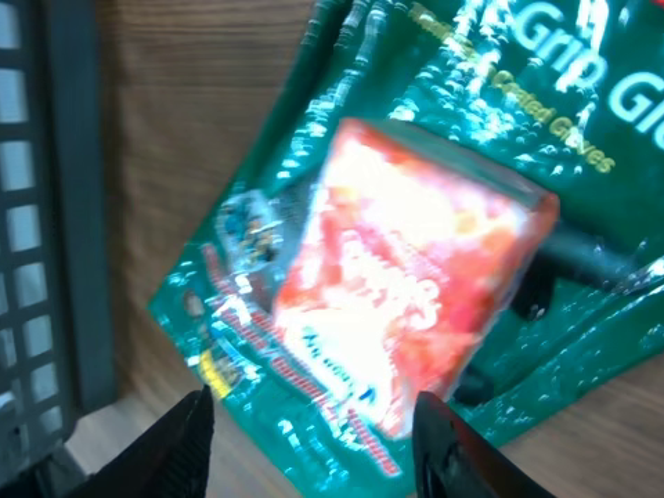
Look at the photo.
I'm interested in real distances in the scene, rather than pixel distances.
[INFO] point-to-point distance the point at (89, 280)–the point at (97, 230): 3.5 cm
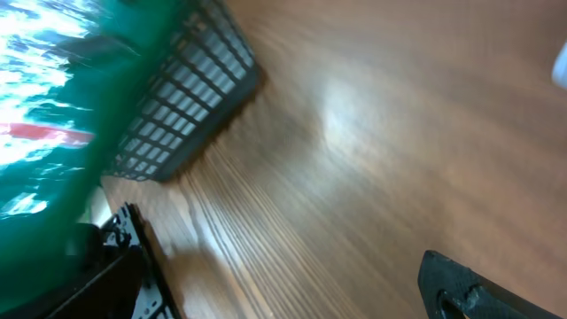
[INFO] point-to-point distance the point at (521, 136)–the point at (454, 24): 20.3 cm
